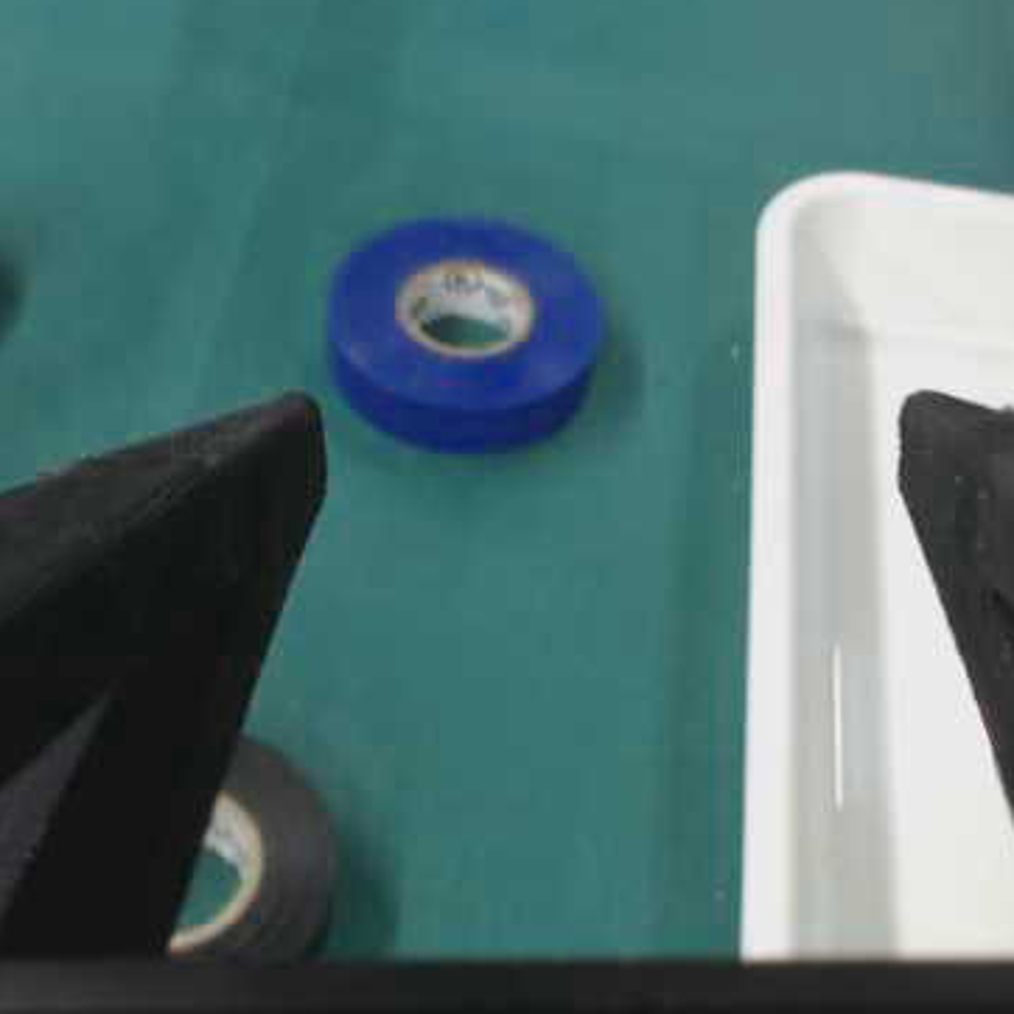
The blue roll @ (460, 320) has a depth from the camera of 0.499 meters.
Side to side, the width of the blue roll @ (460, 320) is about 0.071 meters.
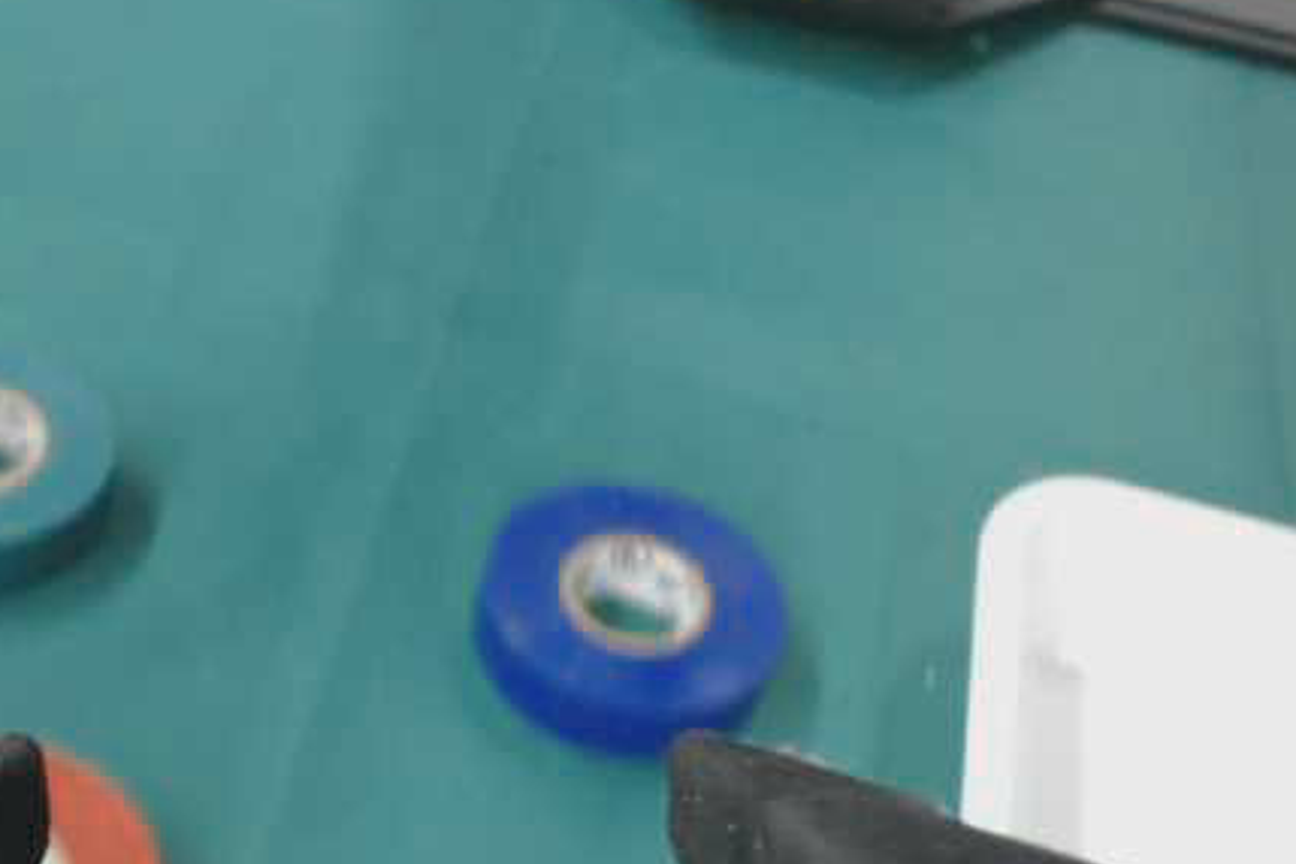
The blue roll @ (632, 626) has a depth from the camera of 0.472 meters.
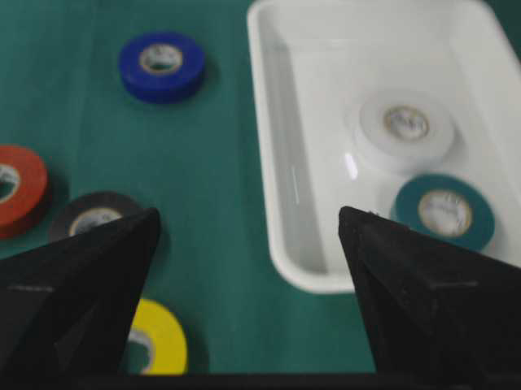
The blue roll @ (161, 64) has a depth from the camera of 0.475 meters.
